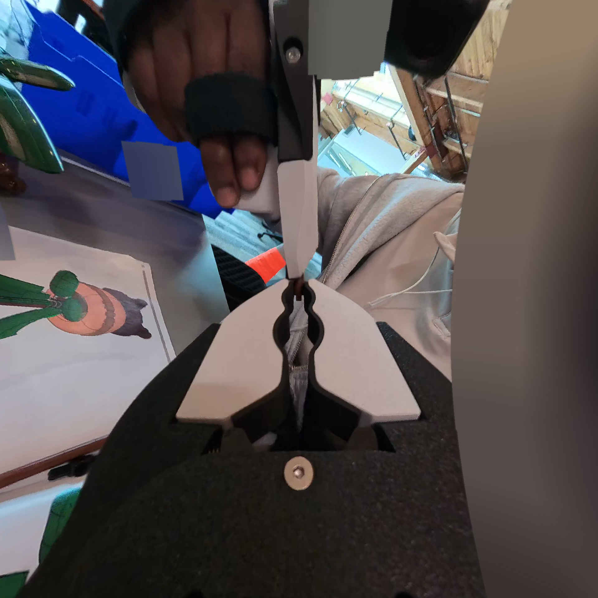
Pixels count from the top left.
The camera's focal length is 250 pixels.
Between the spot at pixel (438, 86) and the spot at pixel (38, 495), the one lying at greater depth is the spot at pixel (438, 86).
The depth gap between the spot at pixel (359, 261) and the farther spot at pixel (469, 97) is 325.9cm.
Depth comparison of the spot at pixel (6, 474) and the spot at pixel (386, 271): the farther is the spot at pixel (386, 271).
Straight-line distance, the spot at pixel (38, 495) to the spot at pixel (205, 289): 23.3cm.
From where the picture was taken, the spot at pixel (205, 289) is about 32.6cm away.
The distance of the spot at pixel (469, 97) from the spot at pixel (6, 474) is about 522.7cm.
